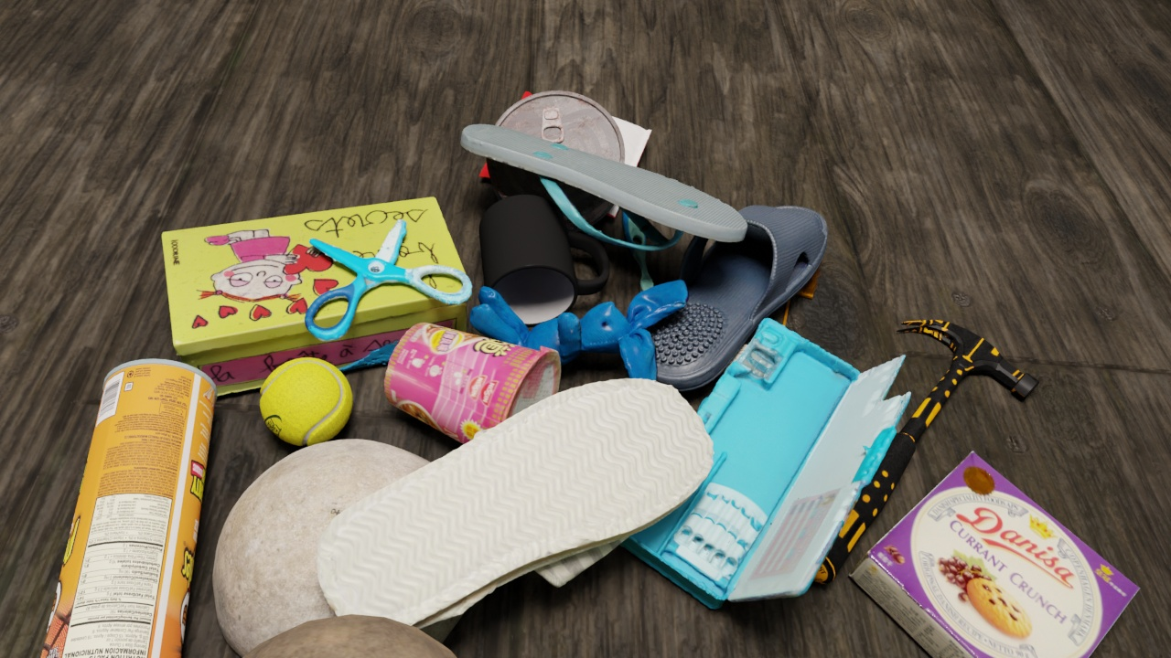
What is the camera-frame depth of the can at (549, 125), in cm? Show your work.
Edge pixels: (498, 119), (624, 159)
True span across the view ≈ 12.6 cm
Span in pixels = √((624 − 498)² + (159 − 119)²) = 132 px
Focal length ≈ 840 px
Distance = focal length × true span / span in pixels = 840 × 12.6 / 132 = 80.2 cm
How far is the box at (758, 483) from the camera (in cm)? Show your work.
Edge pixels: (833, 354), (695, 599)
True span across the view ≈ 20.6 cm
Span in pixels = √((833 − 695)² + (599 − 354)²) = 281 px
Distance = focal length × true span / span in pixels = 840 × 20.6 / 281 = 61.6 cm
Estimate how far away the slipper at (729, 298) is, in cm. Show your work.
Edge pixels: (819, 213), (658, 381)
True span across the view ≈ 20.6 cm
Span in pixels = √((819 − 658)² + (381 − 213)²) = 233 px
Distance = focal length × true span / span in pixels = 840 × 20.6 / 233 = 74.3 cm
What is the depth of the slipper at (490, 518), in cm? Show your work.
Edge pixels: (332, 610), (695, 413)
True span across the view ≈ 26.6 cm
Span in pixels = √((695 − 332)² + (610 − 413)²) = 413 px
Distance = focal length × true span / span in pixels = 840 × 26.6 / 413 = 54.1 cm
